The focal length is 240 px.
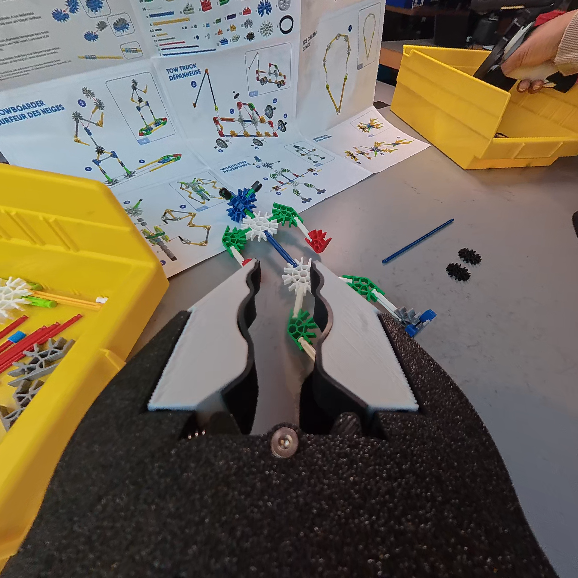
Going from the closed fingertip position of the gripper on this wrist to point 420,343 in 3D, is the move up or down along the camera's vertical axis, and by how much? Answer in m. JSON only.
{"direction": "down", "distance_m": 0.060}

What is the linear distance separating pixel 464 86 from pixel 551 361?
16.06 inches

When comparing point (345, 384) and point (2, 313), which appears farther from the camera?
point (2, 313)

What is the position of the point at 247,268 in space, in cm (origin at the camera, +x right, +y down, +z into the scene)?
(-2.1, -1.1, 12.5)

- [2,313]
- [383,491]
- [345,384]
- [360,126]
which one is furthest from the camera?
[360,126]

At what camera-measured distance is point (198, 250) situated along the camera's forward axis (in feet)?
0.793

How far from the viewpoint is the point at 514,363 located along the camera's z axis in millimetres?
198

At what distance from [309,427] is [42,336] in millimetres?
196

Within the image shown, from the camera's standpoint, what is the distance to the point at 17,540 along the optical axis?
9.9cm

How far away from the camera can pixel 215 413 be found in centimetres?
6.3

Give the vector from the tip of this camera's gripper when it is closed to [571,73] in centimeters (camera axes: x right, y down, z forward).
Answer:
(43.3, -31.7, 22.0)

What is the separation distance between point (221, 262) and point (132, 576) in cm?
21.6

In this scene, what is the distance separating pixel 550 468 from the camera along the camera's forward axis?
156mm

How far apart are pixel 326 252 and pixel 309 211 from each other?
0.071 meters

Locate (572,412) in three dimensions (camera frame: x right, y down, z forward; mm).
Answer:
(208, 91, 178)

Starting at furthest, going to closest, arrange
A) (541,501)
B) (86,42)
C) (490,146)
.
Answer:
(490,146)
(86,42)
(541,501)

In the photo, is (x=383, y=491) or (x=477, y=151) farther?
(x=477, y=151)

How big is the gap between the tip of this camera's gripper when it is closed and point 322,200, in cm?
19.5

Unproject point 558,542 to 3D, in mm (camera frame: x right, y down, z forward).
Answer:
(150, 141, 135)

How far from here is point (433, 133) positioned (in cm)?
44.4

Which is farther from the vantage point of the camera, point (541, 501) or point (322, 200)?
point (322, 200)

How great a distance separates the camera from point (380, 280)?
0.241 m

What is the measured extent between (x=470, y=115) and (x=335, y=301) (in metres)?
0.459

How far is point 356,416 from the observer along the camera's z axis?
60 mm

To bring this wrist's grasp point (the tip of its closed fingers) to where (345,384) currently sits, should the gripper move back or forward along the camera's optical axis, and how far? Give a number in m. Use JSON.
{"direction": "back", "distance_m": 0.084}

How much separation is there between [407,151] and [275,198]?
11.22 inches

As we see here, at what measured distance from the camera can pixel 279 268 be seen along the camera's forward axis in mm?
238
